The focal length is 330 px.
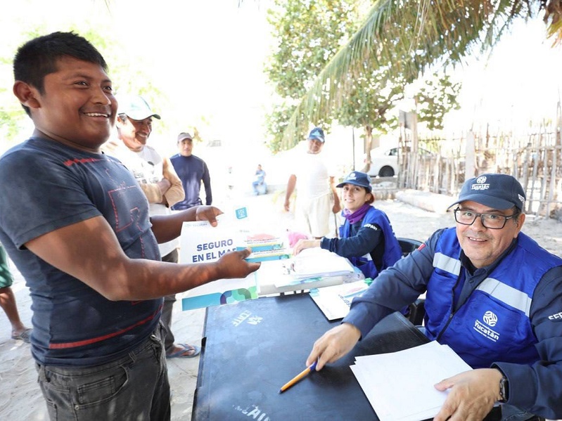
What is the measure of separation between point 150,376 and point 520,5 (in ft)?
23.7

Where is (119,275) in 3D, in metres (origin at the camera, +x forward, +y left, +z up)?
(0.99, 0.48, -0.19)

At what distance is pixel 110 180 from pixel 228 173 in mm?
12160

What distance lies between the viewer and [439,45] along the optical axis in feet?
17.1

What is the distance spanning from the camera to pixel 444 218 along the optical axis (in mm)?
7711

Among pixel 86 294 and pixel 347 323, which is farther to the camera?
pixel 347 323

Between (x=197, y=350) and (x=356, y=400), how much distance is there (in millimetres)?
2555

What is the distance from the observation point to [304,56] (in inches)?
346

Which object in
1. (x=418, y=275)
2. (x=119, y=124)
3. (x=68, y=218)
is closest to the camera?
(x=68, y=218)

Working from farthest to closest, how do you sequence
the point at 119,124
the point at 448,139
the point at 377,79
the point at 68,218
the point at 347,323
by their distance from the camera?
the point at 448,139 > the point at 377,79 > the point at 119,124 > the point at 347,323 > the point at 68,218

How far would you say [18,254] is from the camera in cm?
107

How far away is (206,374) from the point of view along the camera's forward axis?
1278 millimetres

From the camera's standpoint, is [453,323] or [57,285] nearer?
[57,285]

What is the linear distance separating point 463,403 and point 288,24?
9261 millimetres

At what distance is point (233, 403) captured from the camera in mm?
1121

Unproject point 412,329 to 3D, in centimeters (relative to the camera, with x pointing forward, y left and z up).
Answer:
(151, -61, -55)

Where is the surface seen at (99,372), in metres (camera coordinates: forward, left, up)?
(1.18, 0.64, -0.58)

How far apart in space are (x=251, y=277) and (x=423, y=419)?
0.87 m

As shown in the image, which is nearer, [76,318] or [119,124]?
[76,318]

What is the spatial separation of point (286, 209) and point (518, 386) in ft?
14.0

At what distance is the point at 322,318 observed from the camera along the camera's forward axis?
1649mm

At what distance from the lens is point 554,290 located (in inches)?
50.0

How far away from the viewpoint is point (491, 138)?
8343 mm
